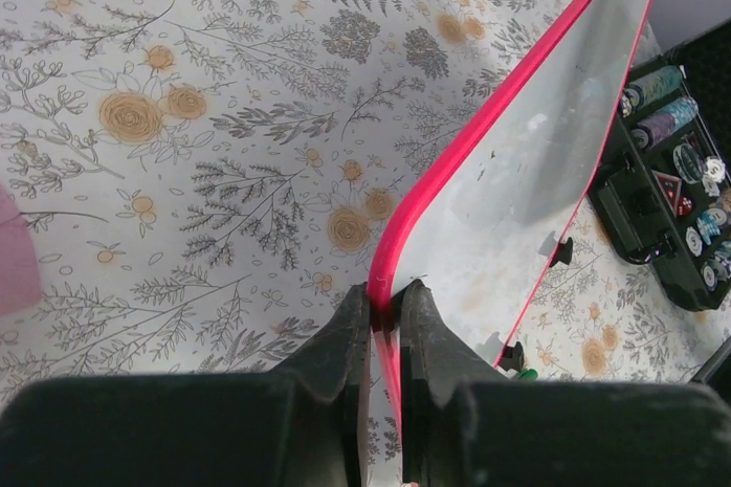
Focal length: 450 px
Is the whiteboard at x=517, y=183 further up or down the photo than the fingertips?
In the photo, the whiteboard at x=517, y=183 appears further up.

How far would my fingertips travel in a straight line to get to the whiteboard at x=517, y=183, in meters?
0.095 m away.

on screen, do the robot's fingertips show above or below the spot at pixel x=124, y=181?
The robot's fingertips appear below the spot at pixel x=124, y=181 in the photo.

